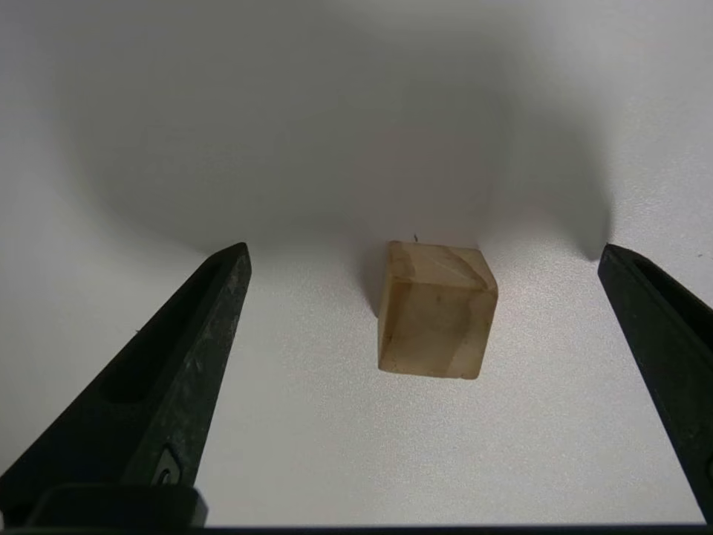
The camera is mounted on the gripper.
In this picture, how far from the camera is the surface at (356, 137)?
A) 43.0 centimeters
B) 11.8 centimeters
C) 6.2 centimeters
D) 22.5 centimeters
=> B
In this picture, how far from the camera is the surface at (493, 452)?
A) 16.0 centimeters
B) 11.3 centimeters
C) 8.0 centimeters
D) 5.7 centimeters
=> A
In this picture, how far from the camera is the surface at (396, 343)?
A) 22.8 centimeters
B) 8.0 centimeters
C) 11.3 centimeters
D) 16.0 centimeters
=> C
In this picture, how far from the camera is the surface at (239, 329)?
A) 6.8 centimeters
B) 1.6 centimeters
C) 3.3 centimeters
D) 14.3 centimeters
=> D
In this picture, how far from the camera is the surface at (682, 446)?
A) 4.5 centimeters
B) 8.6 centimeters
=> B
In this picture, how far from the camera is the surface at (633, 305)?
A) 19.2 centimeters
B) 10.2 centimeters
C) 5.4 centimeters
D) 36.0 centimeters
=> B
